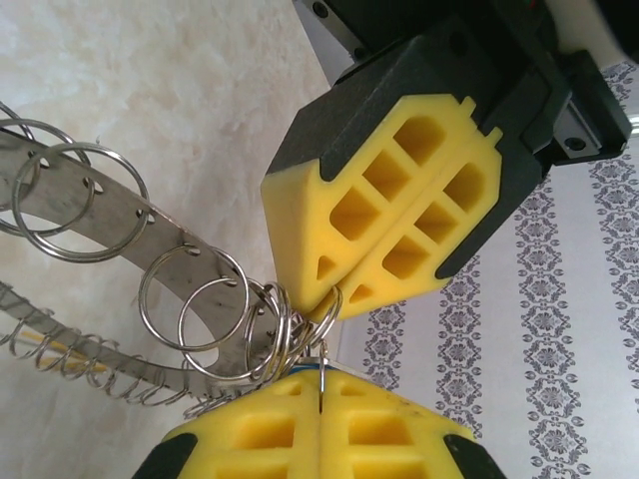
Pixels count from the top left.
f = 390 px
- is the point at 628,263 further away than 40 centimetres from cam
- Yes
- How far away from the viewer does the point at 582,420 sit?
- About 55.6 centimetres
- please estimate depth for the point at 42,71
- About 26.8 centimetres
